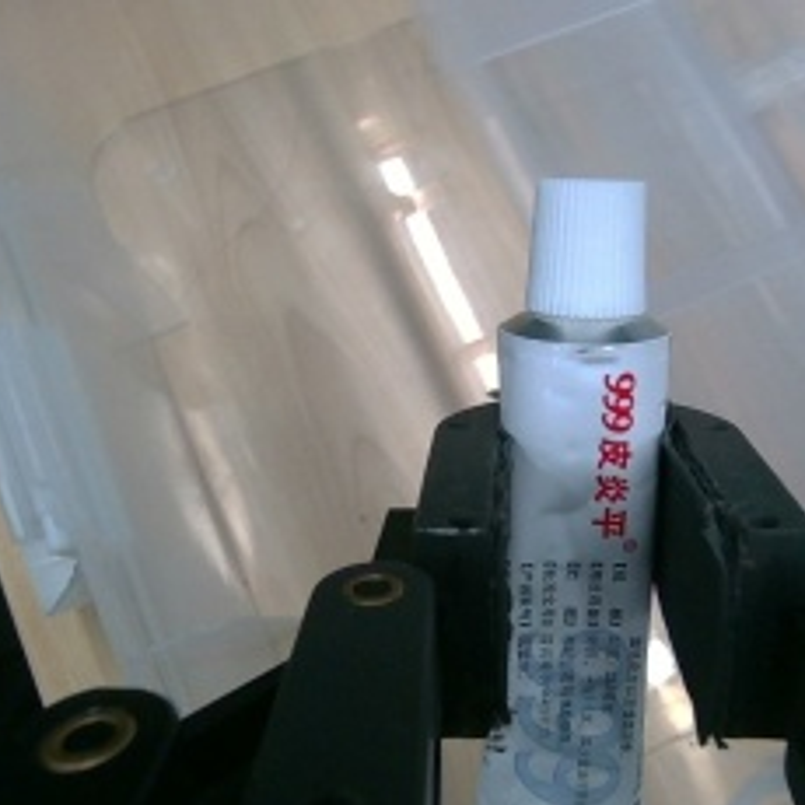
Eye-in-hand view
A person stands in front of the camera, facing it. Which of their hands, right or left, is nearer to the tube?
left
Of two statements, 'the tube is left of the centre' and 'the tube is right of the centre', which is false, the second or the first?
the first
